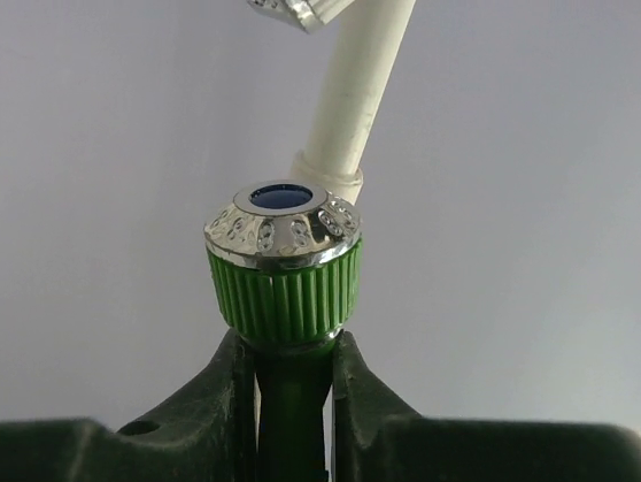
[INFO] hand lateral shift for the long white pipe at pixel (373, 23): Right 28 mm
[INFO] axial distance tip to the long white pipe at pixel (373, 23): 92 mm
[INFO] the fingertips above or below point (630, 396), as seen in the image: Above
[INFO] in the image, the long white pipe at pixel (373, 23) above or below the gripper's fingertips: Above
